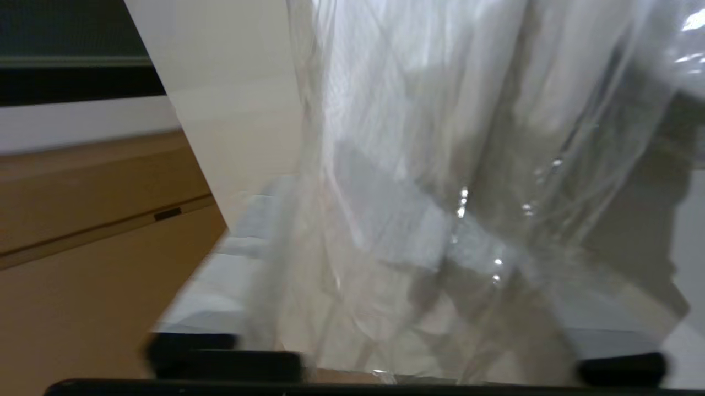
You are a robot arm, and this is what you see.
Query: Tell me the distance between pixel 180,190 and pixel 59,78. I need it in feet.
Result: 3.7 ft
Query: Going by depth from the camera, is pixel 220,115 the nearer one relative to pixel 145,219?
Result: yes
Query: From where this photo was taken, how far away is pixel 120,219 in feet?
Result: 4.4 ft
